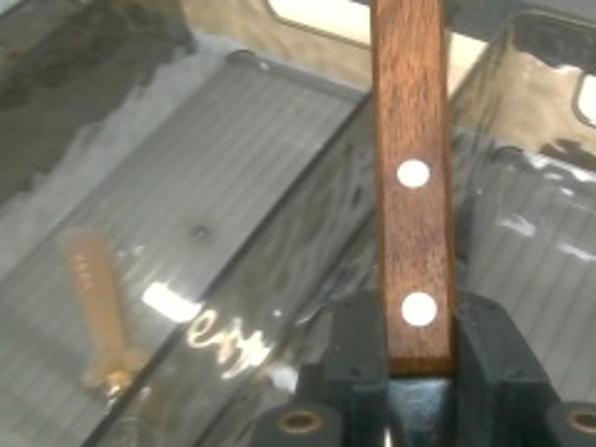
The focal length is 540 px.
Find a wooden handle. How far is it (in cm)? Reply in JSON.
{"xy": [415, 264], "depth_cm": 9.2}
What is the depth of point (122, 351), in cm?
24.2
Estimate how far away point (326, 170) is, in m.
0.199
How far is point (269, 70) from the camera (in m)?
0.333
